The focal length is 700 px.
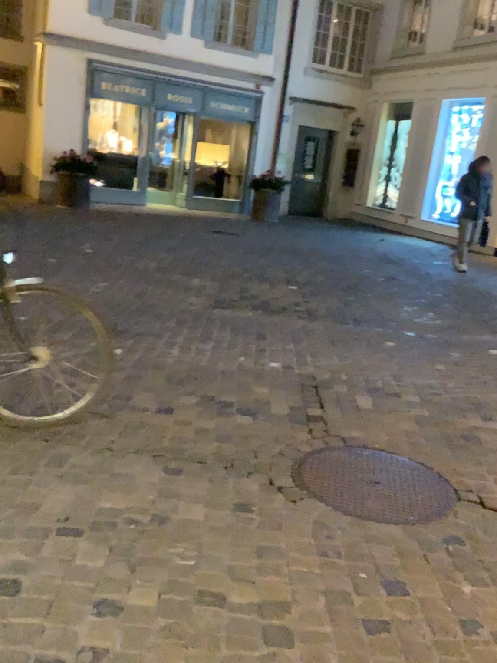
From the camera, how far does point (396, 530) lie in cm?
269

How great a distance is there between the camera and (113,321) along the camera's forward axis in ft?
16.4

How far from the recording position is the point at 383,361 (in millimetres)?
4855

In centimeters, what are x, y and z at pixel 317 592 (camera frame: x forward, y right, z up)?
(225, 22, -83)

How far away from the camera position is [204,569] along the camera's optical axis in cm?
229

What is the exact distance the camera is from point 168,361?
4332 millimetres

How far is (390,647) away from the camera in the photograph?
2.02 metres

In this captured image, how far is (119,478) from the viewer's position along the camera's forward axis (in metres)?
2.86

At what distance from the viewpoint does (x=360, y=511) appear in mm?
2827

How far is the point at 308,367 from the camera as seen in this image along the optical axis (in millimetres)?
4535

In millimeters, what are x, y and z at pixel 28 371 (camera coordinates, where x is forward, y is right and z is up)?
(3743, -1169, -209)

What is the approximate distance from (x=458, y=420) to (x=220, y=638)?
2356mm

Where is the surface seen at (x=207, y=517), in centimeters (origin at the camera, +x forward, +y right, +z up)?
(264, -15, -69)

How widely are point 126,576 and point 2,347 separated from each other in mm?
2173

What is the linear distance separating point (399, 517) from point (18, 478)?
1.51m
